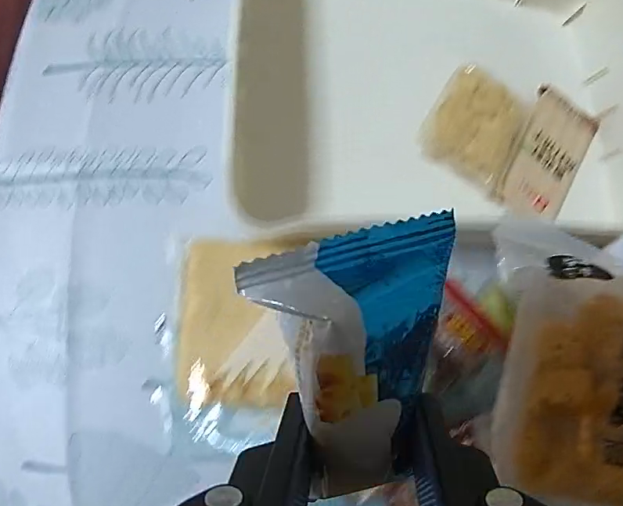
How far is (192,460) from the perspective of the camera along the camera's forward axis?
271 mm

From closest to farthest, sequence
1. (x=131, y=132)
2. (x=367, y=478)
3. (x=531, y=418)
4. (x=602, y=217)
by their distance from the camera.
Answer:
(x=367, y=478) < (x=531, y=418) < (x=131, y=132) < (x=602, y=217)

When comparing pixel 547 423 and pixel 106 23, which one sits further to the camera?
pixel 106 23

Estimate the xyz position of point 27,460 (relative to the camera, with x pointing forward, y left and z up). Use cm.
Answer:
(25.1, 18.8, -12.8)

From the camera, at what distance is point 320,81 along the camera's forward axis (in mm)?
327

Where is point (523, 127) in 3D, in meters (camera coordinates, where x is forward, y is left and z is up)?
(0.335, -0.160, 0.099)

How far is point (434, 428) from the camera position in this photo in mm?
100

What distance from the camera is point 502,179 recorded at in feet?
1.062

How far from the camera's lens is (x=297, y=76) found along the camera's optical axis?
0.325 meters

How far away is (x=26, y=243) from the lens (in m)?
0.276

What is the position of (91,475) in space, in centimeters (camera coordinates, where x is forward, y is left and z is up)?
(25.7, 14.2, -13.6)

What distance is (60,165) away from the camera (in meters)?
0.289

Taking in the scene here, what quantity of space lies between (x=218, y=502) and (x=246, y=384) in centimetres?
17.4

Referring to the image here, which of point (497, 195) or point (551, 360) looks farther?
point (497, 195)

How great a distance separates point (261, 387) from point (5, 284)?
184mm

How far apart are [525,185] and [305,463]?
29.4 cm

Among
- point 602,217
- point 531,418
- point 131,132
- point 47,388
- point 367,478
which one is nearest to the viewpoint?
point 367,478

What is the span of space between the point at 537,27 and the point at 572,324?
0.352 metres

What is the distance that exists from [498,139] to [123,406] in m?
0.302

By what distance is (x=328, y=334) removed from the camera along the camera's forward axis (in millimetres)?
98

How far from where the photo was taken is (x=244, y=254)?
0.898 ft

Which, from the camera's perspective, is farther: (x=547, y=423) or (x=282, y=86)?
(x=282, y=86)

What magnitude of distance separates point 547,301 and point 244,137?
0.706 ft
